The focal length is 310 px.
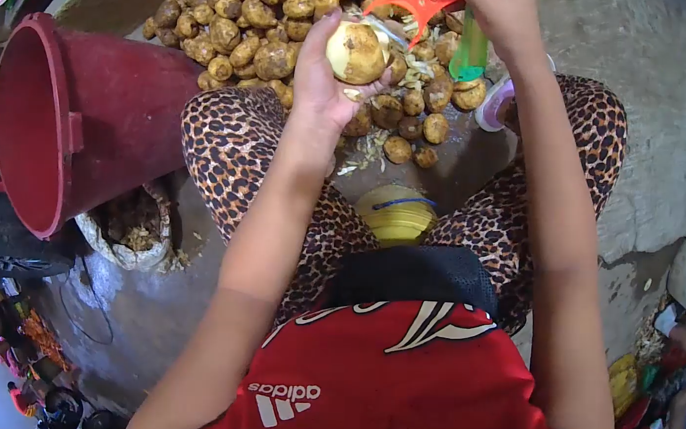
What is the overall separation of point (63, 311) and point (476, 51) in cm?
234.8

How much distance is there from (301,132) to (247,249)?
130 millimetres

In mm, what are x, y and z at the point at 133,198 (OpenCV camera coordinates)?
(-711, -42, 860)

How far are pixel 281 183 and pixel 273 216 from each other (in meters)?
0.034

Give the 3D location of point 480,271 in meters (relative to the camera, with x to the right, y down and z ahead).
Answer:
(0.164, 0.069, 0.331)

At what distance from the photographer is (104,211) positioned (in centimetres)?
79.3

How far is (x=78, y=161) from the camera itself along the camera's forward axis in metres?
0.324

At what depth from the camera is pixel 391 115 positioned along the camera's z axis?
672 mm

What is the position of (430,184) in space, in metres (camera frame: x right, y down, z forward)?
(0.229, -0.075, 0.771)

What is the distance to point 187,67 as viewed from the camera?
599mm

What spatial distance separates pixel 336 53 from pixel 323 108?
56 mm

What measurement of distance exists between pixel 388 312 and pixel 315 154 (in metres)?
0.163

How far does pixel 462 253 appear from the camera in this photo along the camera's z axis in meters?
0.350

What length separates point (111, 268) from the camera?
3.402 ft

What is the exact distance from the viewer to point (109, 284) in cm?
107.4

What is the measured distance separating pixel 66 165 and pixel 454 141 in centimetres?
81.4

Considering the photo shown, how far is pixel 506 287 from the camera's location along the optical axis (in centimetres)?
33.3

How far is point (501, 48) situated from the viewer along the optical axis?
19.1 cm
